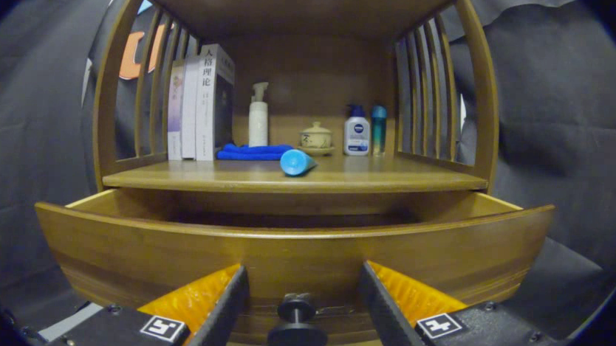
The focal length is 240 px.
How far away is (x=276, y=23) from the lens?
18.09 inches

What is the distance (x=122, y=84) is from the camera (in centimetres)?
72.9

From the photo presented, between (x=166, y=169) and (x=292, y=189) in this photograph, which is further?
(x=166, y=169)

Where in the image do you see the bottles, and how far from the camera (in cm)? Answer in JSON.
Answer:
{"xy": [356, 133], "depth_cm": 55.6}

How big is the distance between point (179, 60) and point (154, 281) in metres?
0.461

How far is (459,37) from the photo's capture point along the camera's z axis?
68.8 centimetres

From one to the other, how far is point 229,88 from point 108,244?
477 millimetres

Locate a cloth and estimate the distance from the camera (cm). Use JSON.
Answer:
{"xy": [252, 152], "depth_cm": 44.3}

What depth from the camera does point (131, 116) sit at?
0.764 metres

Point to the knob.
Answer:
[296,309]

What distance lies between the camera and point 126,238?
13.0 centimetres

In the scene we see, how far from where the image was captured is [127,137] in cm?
78.4

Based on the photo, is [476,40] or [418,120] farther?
[418,120]

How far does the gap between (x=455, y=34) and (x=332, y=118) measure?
31.29 inches

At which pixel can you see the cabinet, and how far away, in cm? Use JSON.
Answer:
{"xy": [297, 1], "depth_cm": 35.3}

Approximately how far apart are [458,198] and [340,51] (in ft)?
1.642

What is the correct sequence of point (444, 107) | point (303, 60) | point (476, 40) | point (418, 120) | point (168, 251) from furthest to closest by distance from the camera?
point (303, 60) → point (418, 120) → point (444, 107) → point (476, 40) → point (168, 251)

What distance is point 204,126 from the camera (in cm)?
41.2

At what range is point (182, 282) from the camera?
0.453ft

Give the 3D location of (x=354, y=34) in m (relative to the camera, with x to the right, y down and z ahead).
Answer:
(0.125, -0.419, 0.514)

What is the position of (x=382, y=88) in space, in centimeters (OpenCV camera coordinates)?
(19.8, -25.9, 57.4)
